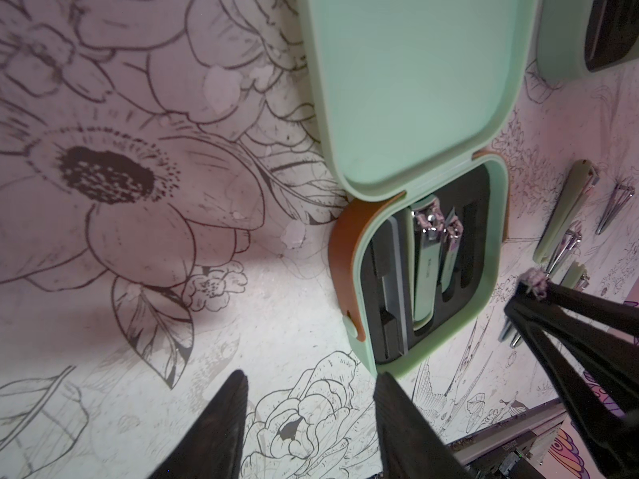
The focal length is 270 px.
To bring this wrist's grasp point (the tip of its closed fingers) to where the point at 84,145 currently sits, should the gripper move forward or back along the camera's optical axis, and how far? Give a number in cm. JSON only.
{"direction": "back", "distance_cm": 2.3}

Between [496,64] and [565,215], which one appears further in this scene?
[565,215]

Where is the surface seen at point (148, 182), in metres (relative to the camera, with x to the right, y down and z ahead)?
(-0.054, -0.017, 0.084)

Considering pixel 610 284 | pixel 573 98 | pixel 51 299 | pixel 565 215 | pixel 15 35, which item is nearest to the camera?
pixel 15 35

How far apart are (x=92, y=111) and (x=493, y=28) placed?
150mm

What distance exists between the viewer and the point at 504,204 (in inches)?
6.05

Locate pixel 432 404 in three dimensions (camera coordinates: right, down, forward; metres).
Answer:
(0.100, 0.138, 0.243)

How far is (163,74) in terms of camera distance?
0.253 feet

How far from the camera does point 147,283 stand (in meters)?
0.09

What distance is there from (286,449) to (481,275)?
16.1 cm

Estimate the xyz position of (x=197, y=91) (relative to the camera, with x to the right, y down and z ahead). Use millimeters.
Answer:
(-38, -44, 82)

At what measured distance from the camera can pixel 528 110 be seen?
0.548 ft

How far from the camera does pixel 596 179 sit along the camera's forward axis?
0.22 metres

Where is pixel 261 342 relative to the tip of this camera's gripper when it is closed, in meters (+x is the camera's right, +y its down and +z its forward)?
(-0.025, -0.004, 0.031)

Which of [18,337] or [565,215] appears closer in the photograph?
[18,337]

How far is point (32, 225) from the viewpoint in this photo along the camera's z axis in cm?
7.3

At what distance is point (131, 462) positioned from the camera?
0.374ft

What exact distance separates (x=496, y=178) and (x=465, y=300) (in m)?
0.08

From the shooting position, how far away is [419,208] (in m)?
0.12

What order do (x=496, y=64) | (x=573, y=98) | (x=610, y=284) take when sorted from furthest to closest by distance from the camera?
(x=610, y=284)
(x=573, y=98)
(x=496, y=64)

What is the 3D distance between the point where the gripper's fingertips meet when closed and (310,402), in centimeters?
7.5

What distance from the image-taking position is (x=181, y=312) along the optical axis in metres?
0.10

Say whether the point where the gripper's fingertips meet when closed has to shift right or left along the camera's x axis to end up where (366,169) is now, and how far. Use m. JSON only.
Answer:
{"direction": "right", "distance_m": 0.020}

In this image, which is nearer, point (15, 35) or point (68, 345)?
point (15, 35)

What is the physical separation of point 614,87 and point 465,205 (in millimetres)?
191

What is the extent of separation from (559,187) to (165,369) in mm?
297
